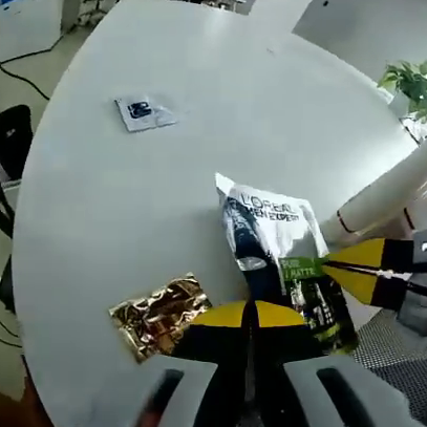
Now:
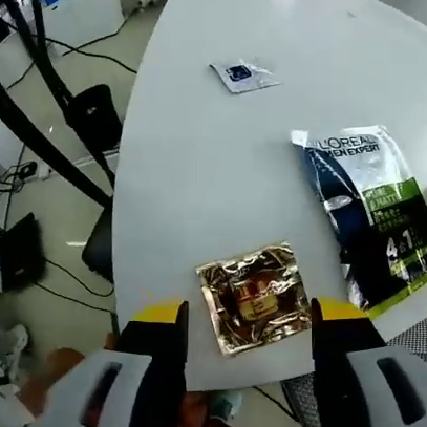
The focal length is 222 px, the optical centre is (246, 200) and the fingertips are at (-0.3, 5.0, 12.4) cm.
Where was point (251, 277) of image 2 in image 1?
[163, 312]
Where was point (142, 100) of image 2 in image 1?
[46, 131]
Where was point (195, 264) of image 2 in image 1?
[108, 306]
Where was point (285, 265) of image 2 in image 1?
[194, 295]
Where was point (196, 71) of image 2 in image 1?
[99, 106]
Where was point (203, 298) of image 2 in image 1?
[121, 339]
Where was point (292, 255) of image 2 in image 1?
[197, 285]
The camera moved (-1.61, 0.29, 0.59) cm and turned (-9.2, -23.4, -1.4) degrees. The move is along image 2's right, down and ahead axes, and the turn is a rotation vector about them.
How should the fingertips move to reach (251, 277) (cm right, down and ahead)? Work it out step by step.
Same point in image 1: (163, 312)
Lens distortion: too large to triangulate
Depth ≈ 13.6 cm
Right of the camera ≈ 0.3 cm
Down from the camera ≈ 4.9 cm
From the fingertips = (right, down, depth) − fingertips = (0.3, 4.9, 13.6) − (-0.3, 5.0, 12.4) = (0.6, -0.1, 1.2) cm
Would closing now pinch that exact spot? maybe
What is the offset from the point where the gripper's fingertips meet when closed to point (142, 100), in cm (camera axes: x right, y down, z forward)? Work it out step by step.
Same point in image 1: (46, 131)
Lens distortion: too large to triangulate
Depth ≈ 18.9 cm
Right of the camera ≈ -10.5 cm
Down from the camera ≈ -10.1 cm
From the fingertips = (right, down, depth) − fingertips = (-10.5, -10.1, 18.9) − (-0.3, 5.0, 12.4) = (-10.2, -15.1, 6.5) cm
Would closing now pinch that exact spot? no
